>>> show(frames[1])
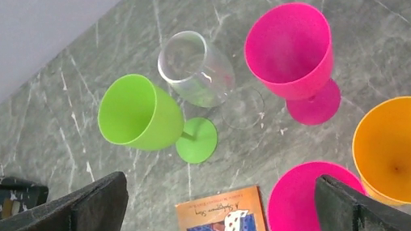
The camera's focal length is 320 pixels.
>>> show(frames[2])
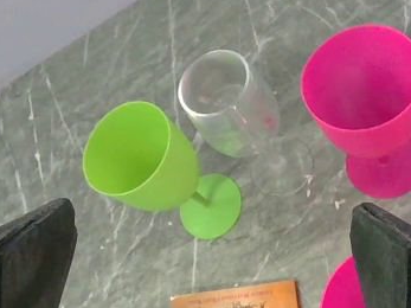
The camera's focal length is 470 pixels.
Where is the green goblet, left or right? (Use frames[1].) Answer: left
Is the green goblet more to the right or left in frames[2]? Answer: left
